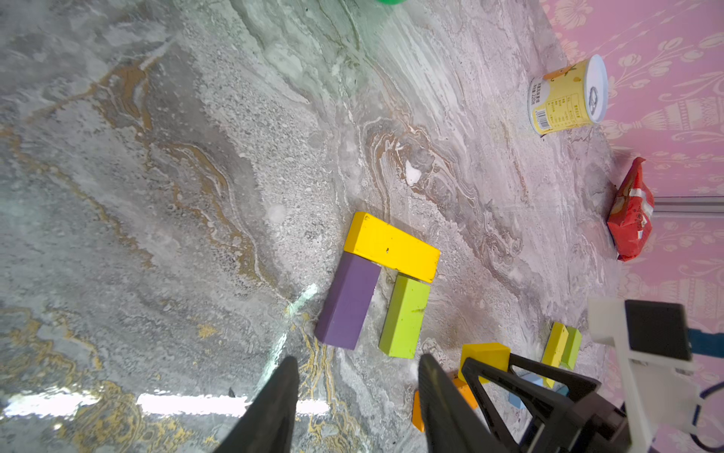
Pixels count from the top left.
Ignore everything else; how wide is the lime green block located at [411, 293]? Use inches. About 1.3 inches
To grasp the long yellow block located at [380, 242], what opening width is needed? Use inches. About 1.1 inches
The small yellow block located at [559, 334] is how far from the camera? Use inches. About 15.7 inches
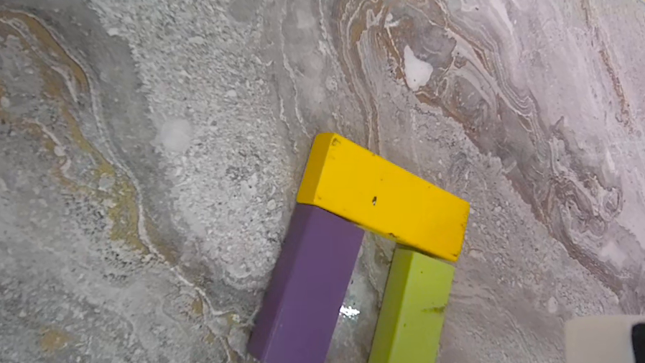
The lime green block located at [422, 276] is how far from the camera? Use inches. About 9.1 inches
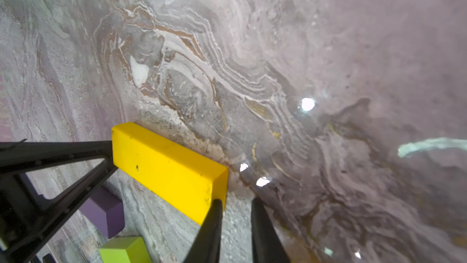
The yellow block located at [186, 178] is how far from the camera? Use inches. About 3.8 inches
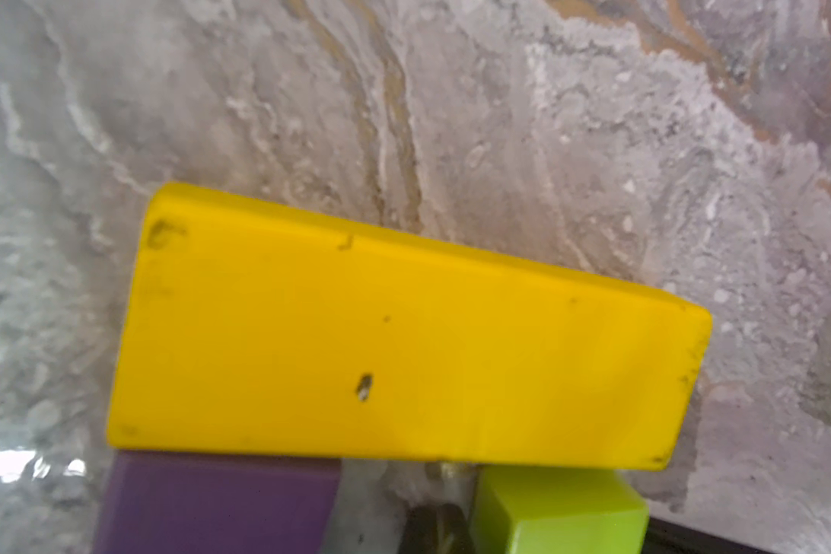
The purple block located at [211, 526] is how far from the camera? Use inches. About 2.6 inches
